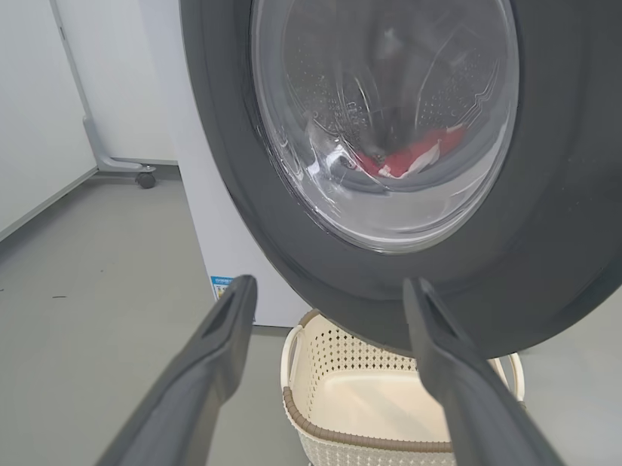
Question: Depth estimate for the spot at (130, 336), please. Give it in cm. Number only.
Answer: 69.2

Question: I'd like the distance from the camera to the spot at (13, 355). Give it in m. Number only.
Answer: 0.668

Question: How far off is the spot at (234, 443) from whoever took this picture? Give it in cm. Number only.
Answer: 50.6

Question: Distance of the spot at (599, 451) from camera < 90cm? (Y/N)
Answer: Y

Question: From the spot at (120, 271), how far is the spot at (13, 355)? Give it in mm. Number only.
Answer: 251

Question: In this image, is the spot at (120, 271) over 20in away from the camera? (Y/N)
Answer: Y

